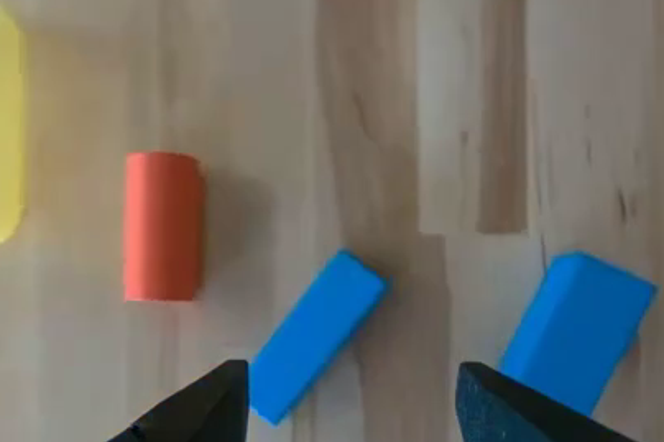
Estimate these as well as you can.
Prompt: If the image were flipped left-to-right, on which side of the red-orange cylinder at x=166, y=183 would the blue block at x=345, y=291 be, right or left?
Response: left

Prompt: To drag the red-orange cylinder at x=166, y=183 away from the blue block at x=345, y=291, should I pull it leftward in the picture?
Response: yes

